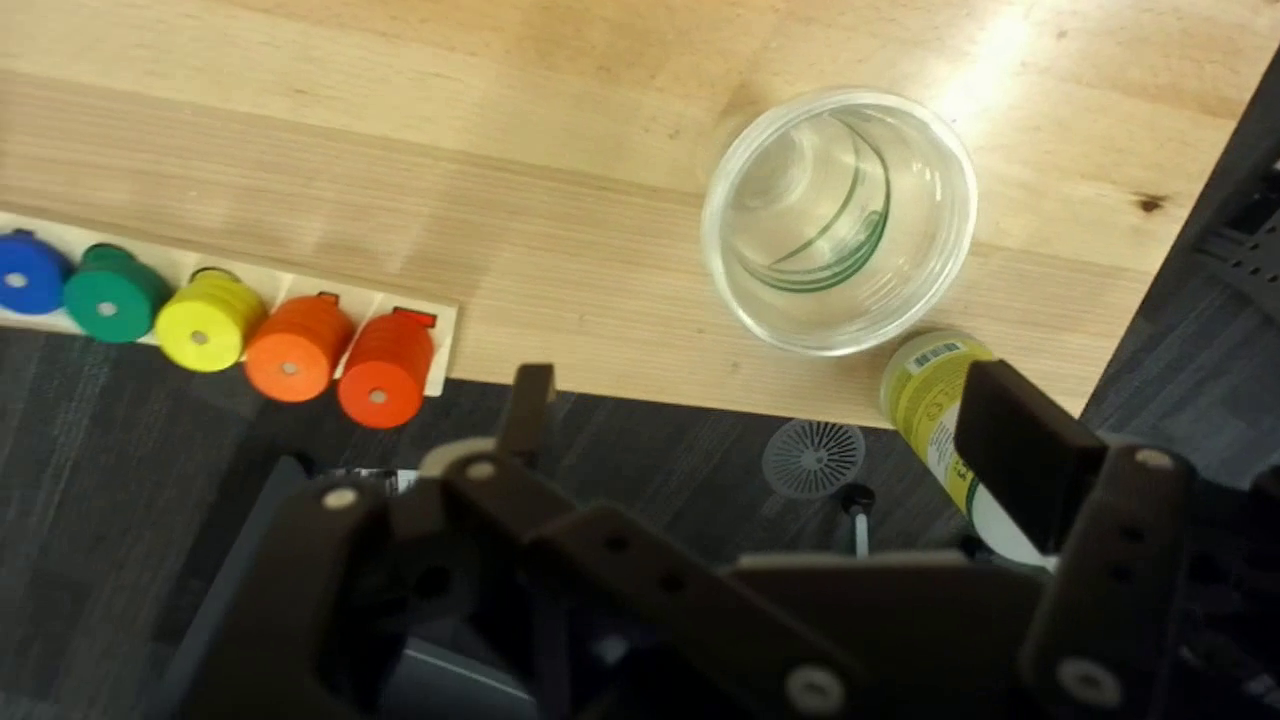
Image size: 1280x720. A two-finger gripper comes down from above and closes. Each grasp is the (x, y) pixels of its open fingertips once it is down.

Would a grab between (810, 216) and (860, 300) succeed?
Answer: No

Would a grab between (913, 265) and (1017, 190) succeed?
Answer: No

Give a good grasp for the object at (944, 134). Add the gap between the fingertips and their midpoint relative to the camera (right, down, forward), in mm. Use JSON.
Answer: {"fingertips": [[781, 28], [827, 163]], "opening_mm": 57, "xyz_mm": [65, -105, 293]}

